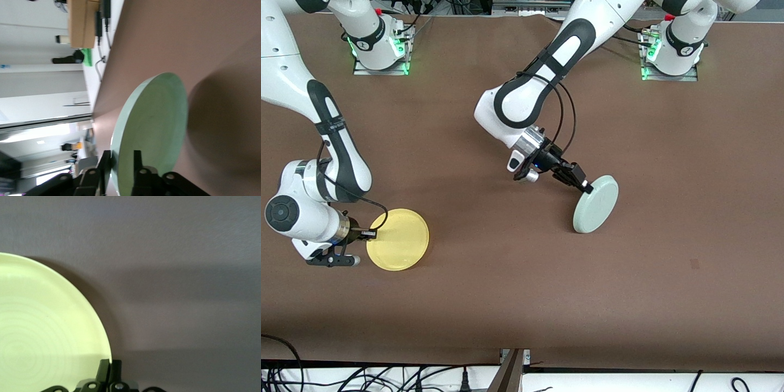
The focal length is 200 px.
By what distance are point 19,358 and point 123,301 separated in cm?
10.4

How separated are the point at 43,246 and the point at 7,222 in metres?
0.034

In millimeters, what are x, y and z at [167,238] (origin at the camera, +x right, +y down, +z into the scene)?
(29, -43, 155)

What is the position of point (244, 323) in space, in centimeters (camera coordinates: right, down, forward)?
(9.4, 2.4, 16.3)

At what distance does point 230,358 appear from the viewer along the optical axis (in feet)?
0.549

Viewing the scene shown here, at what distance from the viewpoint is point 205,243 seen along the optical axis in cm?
15.5

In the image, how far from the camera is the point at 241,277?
0.517 ft

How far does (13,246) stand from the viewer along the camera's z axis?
0.516ft

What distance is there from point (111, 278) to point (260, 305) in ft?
0.401

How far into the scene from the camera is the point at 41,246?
0.157 meters

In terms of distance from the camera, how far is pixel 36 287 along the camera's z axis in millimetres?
155

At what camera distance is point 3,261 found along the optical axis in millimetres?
149

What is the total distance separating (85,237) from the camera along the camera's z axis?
0.156 meters

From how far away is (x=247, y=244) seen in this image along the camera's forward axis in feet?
0.506

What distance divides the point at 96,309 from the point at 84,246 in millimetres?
52

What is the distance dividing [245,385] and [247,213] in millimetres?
142

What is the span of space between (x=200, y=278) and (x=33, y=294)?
13.5 centimetres

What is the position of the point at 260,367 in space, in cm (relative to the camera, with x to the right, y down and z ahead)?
(11.1, 6.3, 16.8)
